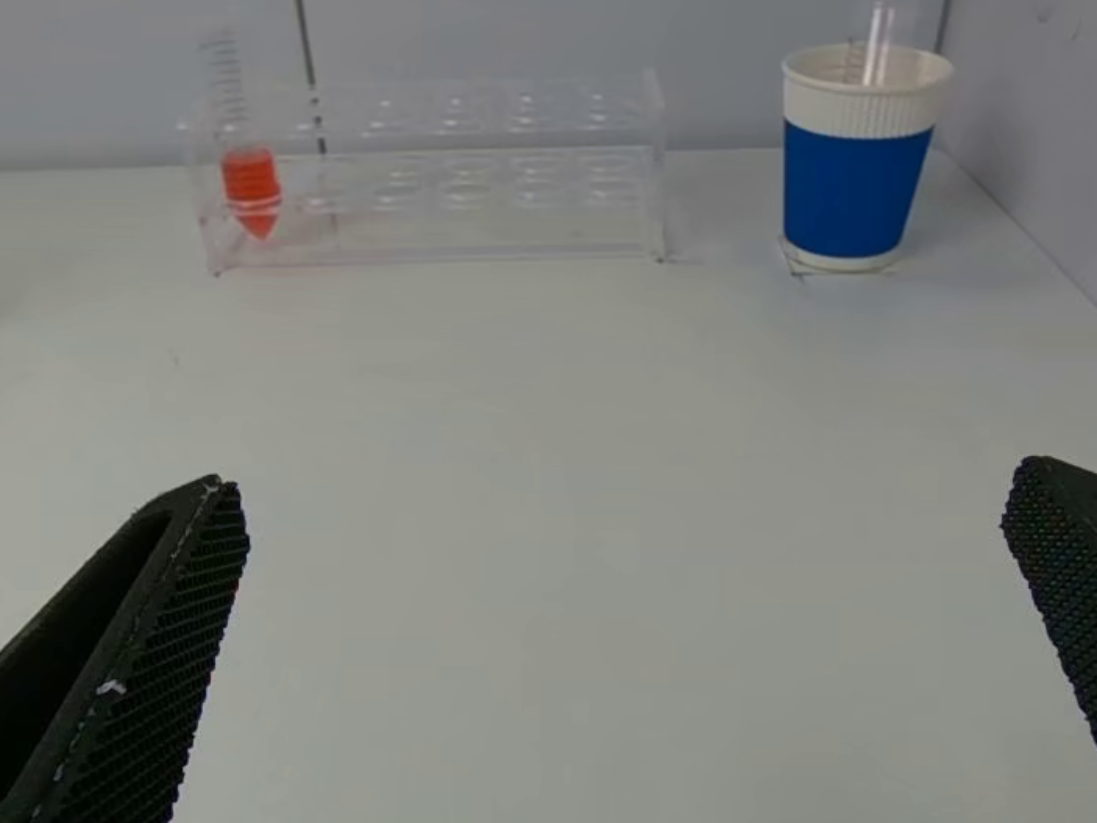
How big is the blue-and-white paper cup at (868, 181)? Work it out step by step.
Real size ≈ 8.7 cm
Edge pixels: (868, 85), (868, 269)
Size in the image = 269 - 85 = 184 px
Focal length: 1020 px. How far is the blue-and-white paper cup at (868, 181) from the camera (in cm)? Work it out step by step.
Depth = focal length × real size / size in the image = 1020 × 8.7 / 184 = 48.2 cm
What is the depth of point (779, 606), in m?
0.32
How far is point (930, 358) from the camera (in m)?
0.43
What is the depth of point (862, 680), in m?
0.29
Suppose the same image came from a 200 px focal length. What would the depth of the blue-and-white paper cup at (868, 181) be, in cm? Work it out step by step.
Depth = focal length × real size / size in the image = 200 × 8.7 / 184 = 9.5 cm
